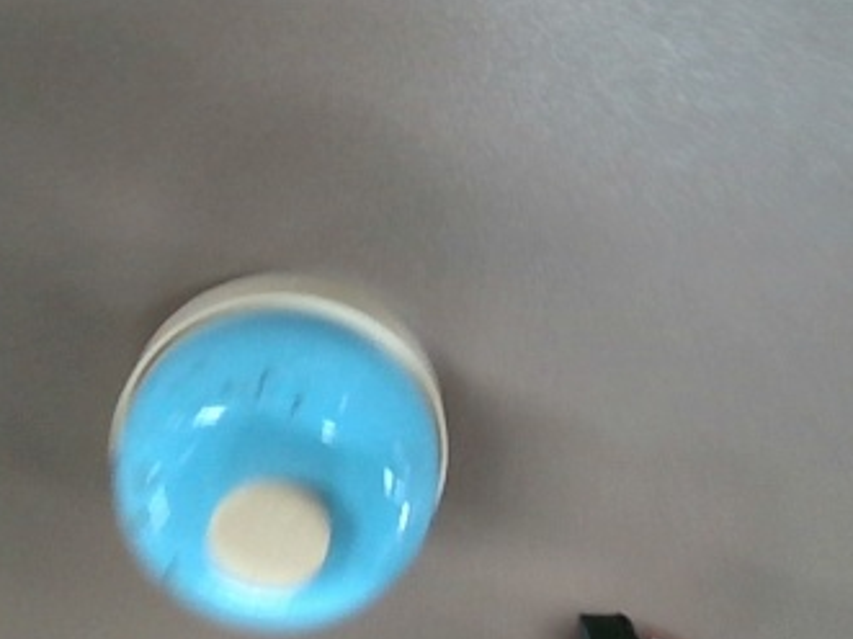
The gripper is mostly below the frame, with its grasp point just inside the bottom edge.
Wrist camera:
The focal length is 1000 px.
tool-frame up/down offset to the light blue dome bell	Up 3.2 centimeters.
